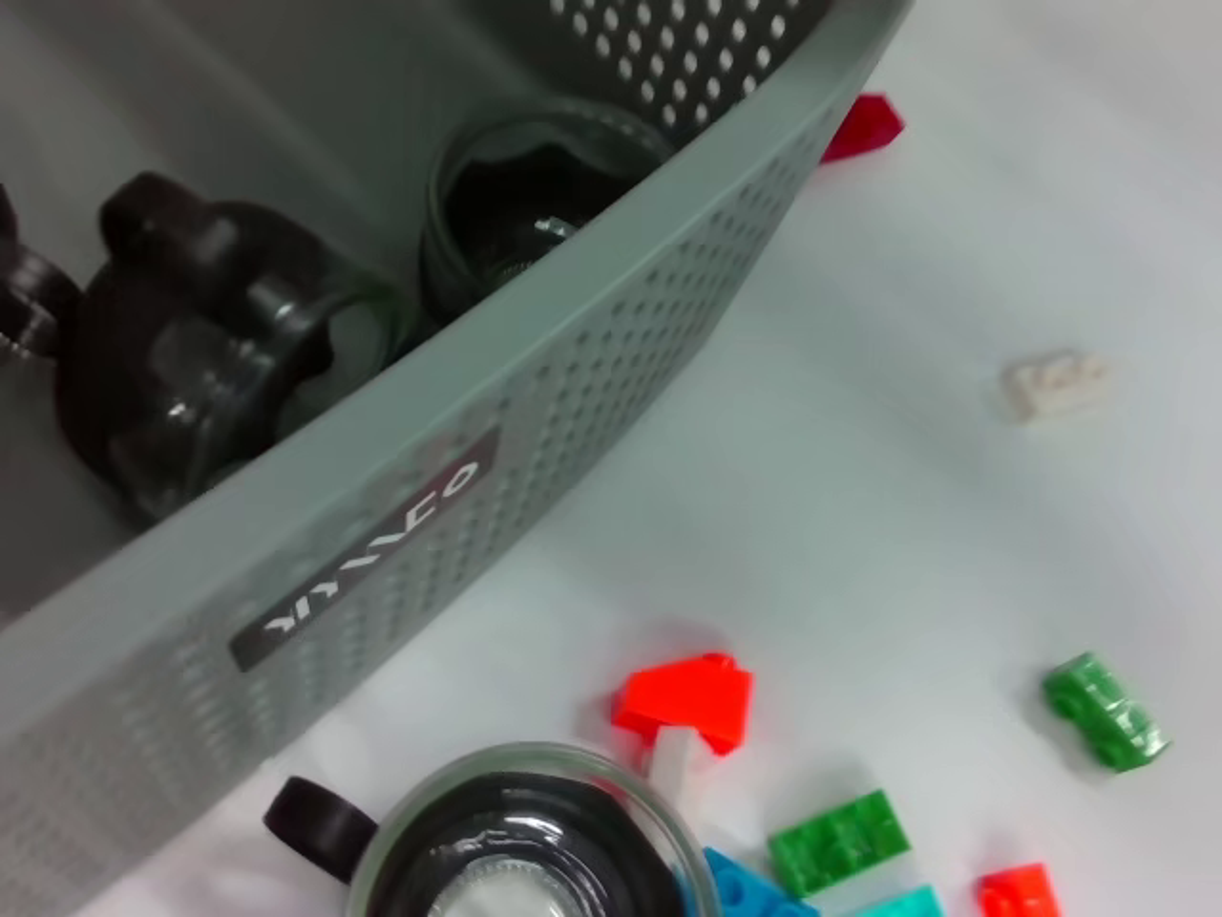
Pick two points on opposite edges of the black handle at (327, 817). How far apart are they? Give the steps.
True span: about 1.4 cm
Endpoints: (303, 854), (341, 797)
Span in the image = sqrt((341 - 303)^2 + (854 - 797)^2) = 69 px
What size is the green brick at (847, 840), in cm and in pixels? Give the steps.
True span: about 3.3 cm
Endpoints: (775, 872), (896, 819)
Span in the image = sqrt((896 - 775)^2 + (872 - 819)^2) = 132 px
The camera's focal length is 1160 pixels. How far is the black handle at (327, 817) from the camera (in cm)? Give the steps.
Distance from the camera = focal length * true span / span in the image = 1160 * 1.4 / 69 = 23.5 cm
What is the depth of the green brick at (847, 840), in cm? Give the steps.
Distance from the camera = focal length * true span / span in the image = 1160 * 3.3 / 132 = 29.0 cm
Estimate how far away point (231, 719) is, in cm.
21.1
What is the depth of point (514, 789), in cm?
25.5
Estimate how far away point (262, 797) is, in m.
0.274
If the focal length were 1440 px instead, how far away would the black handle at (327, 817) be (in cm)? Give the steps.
Distance from the camera = focal length * true span / span in the image = 1440 * 1.4 / 69 = 29.2 cm
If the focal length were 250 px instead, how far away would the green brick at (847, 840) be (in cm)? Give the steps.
Distance from the camera = focal length * true span / span in the image = 250 * 3.3 / 132 = 6.2 cm
